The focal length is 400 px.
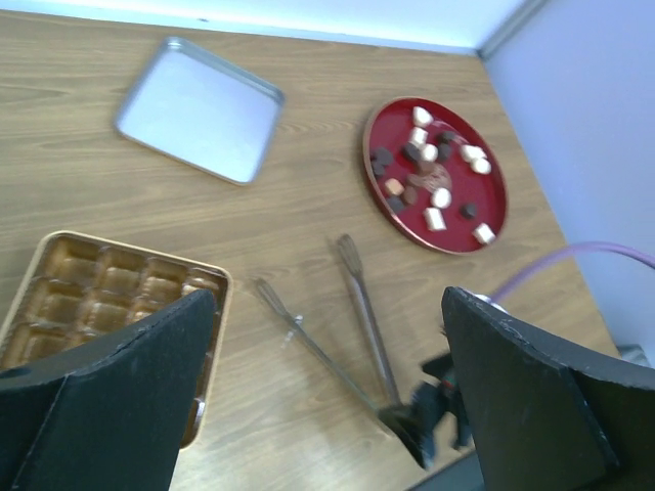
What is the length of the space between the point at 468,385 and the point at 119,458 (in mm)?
96

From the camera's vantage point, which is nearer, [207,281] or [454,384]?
[454,384]

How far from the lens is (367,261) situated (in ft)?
1.901

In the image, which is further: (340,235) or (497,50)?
(497,50)

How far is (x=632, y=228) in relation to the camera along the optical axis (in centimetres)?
75.2

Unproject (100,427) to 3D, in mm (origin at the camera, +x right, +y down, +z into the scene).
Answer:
(-44, 34, 76)

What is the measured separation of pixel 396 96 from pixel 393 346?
1.496ft

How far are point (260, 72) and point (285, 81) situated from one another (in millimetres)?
40

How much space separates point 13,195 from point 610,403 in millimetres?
525

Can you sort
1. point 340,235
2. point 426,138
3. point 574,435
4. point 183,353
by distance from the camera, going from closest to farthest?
point 574,435 < point 183,353 < point 340,235 < point 426,138

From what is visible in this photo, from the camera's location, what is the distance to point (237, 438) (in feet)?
1.407

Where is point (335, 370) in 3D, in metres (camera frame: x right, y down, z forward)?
(0.005, 0.153, 0.501)

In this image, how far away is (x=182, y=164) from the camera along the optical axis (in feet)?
1.674

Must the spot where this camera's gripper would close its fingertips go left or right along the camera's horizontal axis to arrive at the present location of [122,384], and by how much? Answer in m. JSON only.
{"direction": "left", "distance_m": 0.042}

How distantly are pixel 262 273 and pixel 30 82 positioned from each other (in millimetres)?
353

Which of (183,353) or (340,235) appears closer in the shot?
(183,353)

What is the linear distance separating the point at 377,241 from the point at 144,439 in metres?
0.520

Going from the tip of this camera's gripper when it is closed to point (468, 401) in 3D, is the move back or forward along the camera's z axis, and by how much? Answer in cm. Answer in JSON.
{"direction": "back", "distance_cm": 2.6}

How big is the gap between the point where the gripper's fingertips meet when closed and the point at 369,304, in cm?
41.4

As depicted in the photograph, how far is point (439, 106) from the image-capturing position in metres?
0.731

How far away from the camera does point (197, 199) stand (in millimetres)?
502

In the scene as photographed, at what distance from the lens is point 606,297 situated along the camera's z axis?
81.2 cm

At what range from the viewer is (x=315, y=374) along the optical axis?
48.9cm

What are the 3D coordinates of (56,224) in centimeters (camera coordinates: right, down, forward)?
(-29.4, -2.6, 42.5)

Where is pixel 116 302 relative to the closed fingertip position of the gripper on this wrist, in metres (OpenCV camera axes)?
(-0.220, 0.038, 0.261)

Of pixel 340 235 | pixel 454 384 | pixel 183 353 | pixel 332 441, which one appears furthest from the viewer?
pixel 340 235

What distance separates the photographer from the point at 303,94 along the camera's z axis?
2.095ft
